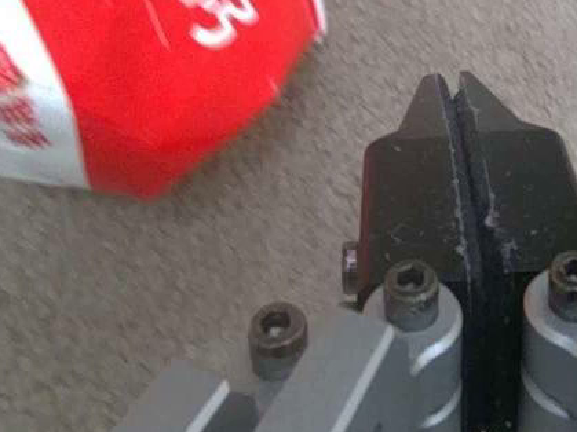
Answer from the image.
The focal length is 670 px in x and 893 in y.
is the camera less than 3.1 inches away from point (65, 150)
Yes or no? No.
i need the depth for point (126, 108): ~5.5 inches.
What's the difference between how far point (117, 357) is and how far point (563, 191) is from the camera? ~3.2 inches.
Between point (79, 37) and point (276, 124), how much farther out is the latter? ~2.9 inches.
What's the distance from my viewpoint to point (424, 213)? ~4.3 inches.
